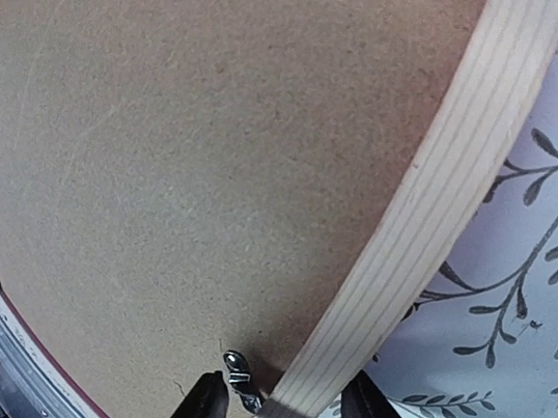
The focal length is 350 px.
How far from the camera would you say the spot at pixel <349, 328> is? Reply in plain English. Answer: The distance from the camera to the spot at pixel <349, 328> is 7.7 cm.
Along the viewing direction, how far away is the spot at pixel <354, 318>? Reply in plain English. Answer: The spot at pixel <354, 318> has a depth from the camera of 7.5 cm.
Along the viewing direction, how far away is the spot at pixel <62, 311>? Reply in plain English. Answer: The estimated depth of the spot at pixel <62, 311> from the camera is 17.6 cm.
which one is more distant the spot at pixel <120, 48> or the spot at pixel <123, 350>
Reply in plain English. Answer: Out of the spot at pixel <120, 48> and the spot at pixel <123, 350>, the one further from the camera is the spot at pixel <123, 350>.
How far does the spot at pixel <218, 22> lie from the point of view of this shot? Reply in plain English. Answer: The spot at pixel <218, 22> appears at a camera distance of 8.6 cm.
